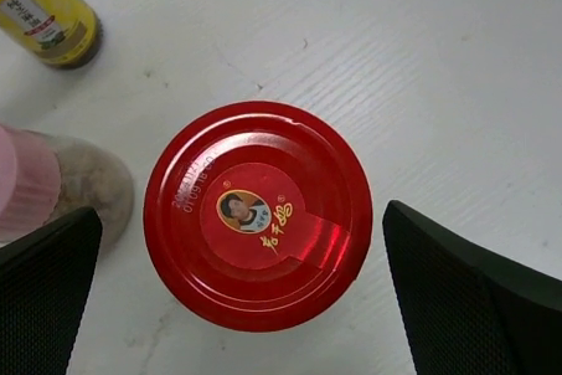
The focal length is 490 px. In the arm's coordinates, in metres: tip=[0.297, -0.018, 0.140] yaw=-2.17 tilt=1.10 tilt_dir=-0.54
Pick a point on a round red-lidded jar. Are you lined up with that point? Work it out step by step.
Round red-lidded jar: pixel (258, 206)
Where the gripper would land if it went straight down: (240, 215)
Error right in the picture ≈ 0.007 m
Error up in the picture ≈ 0.001 m
Picture right, in the arm's axes = (cos(yaw), sin(yaw)) = (cos(-2.17), sin(-2.17)) = (-0.564, -0.826)
Picture up, in the arm's axes = (-sin(yaw), cos(yaw)) = (0.826, -0.564)
Move = error right · picture right + error up · picture up = 0.007 · (-0.564, -0.826) + 0.001 · (0.826, -0.564) = (-0.003, -0.006) m
Target = tip + move = (0.297, -0.018) + (-0.003, -0.006) = (0.294, -0.024) m
Length of the move = √((-0.003)² + (-0.006)²) = 0.007 m
Lined up (within 0.02 m)? 0.007 < 0.02, so yes
